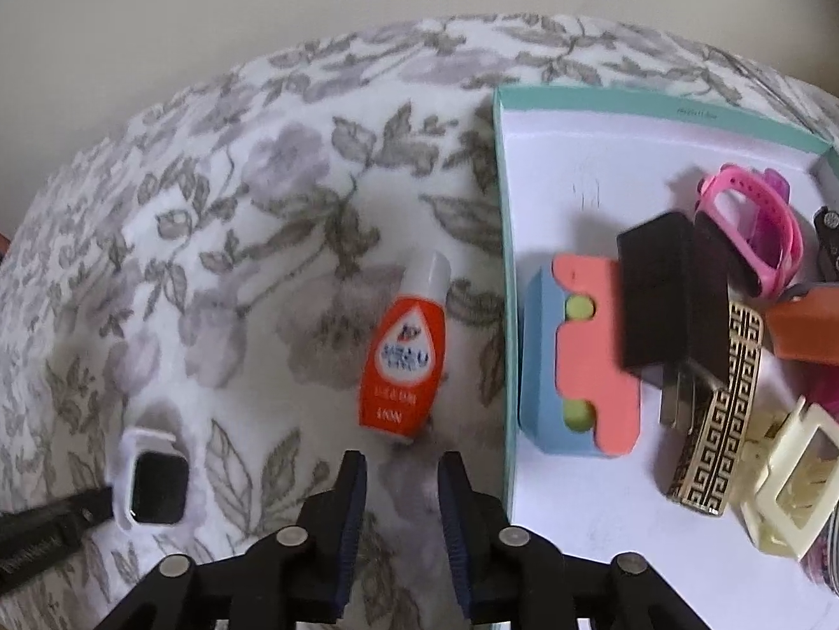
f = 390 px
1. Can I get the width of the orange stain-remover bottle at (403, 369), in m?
0.026 m.
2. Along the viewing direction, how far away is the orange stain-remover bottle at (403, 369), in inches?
5.3 in.
